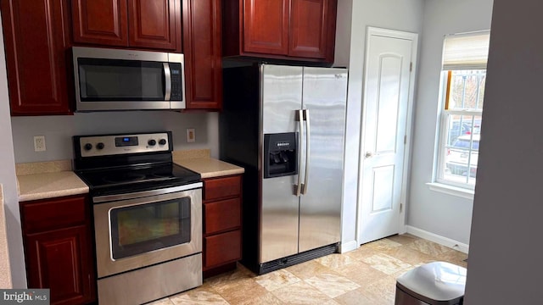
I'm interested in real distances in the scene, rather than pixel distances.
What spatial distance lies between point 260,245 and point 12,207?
1.73 m

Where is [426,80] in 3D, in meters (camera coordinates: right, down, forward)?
(1.55, -0.72, 3.86)

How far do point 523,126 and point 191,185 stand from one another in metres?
2.25

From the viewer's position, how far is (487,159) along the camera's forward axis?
853 mm

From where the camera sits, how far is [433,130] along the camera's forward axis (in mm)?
3846

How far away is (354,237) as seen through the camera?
371cm

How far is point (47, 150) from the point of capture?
2740 mm

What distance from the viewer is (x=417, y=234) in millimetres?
4098

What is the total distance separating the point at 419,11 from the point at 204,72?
2251 mm

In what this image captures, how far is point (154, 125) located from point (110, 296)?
1.33 m

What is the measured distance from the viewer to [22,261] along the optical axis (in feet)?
6.89

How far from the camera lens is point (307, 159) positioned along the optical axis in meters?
3.19

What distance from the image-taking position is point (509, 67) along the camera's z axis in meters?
0.80

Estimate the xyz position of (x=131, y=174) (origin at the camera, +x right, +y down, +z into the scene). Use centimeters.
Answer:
(-100, 16, 276)

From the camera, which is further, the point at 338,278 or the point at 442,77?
the point at 442,77

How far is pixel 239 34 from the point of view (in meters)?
2.93

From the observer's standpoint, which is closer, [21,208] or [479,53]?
[21,208]

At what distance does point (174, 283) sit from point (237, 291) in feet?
1.54

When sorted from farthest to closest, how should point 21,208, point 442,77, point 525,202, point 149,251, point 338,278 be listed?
1. point 442,77
2. point 338,278
3. point 149,251
4. point 21,208
5. point 525,202

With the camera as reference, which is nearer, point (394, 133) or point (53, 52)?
point (53, 52)

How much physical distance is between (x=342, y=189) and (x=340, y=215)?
0.25 metres

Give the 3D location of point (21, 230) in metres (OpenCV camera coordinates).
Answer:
(-1.39, 0.43, 2.15)

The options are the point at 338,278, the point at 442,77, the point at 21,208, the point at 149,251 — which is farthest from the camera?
the point at 442,77
